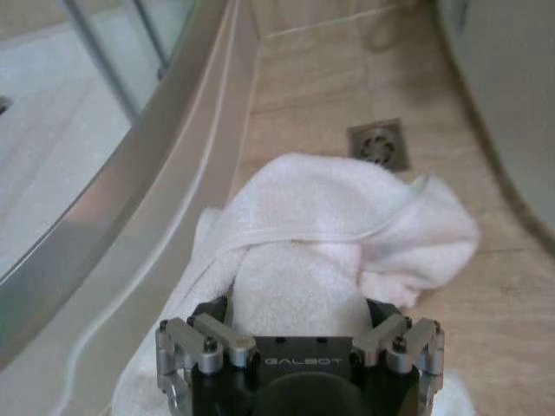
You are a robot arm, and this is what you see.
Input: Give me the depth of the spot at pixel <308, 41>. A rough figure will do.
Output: Approx. 702 mm
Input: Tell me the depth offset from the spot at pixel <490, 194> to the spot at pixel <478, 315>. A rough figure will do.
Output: Approx. -66 mm
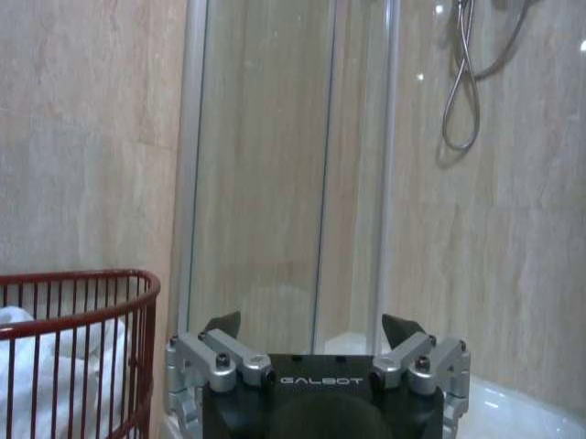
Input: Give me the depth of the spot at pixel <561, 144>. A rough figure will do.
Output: Approx. 916 mm
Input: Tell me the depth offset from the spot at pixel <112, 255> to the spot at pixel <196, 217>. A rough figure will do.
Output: Approx. 104 mm
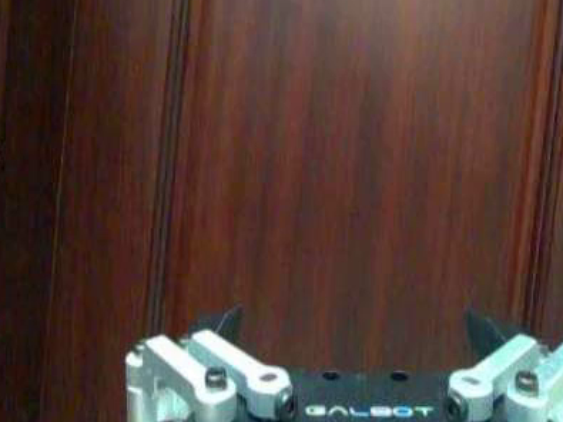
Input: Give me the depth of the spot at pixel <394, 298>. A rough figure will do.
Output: Approx. 514 mm
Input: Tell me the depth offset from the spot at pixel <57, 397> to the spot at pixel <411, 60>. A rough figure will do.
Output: Approx. -87 mm
